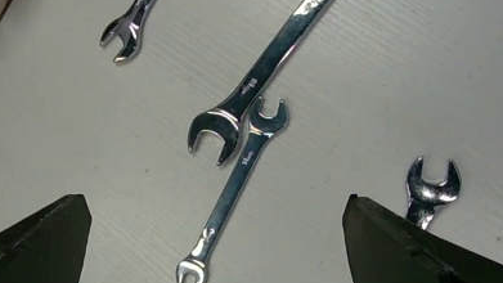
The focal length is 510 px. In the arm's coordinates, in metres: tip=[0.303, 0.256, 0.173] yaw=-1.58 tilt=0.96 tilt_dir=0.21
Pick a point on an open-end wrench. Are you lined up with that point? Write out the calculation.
Open-end wrench: at (128, 27)
Going straight down, the gripper lands at: (300, 188)
Error right in the image ≈ -0.115 m
Error up in the image ≈ 0.109 m
Image right, in the arm's axes = (cos(yaw), sin(yaw)) = (cos(-1.58), sin(-1.58)) = (-0.009, -1.000)
Image up, in the arm's axes = (-sin(yaw), cos(yaw)) = (1.000, -0.009)
Move = error right · image right + error up · image up = -0.115 · (-0.009, -1.000) + 0.109 · (1.000, -0.009) = (0.110, 0.114) m
Target = tip + move = (0.303, 0.256) + (0.110, 0.114) = (0.413, 0.370) m
Length of the move = √(0.110² + 0.114²) = 0.158 m
Lined up (within 0.02 m)? 0.158 ≥ 0.02, so no
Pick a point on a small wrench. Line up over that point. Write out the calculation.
Small wrench: at (264, 127)
Going straight down, the gripper lands at: (300, 188)
Error right in the image ≈ -0.021 m
Error up in the image ≈ 0.037 m
Image right, in the arm's axes = (cos(yaw), sin(yaw)) = (cos(-1.58), sin(-1.58)) = (-0.009, -1.000)
Image up, in the arm's axes = (-sin(yaw), cos(yaw)) = (1.000, -0.009)
Move = error right · image right + error up · image up = -0.021 · (-0.009, -1.000) + 0.037 · (1.000, -0.009) = (0.037, 0.021) m
Target = tip + move = (0.303, 0.256) + (0.037, 0.021) = (0.340, 0.277) m
Length of the move = √(0.037² + 0.021²) = 0.043 m
Already lined up (within 0.02 m)? 0.043 ≥ 0.02, so no
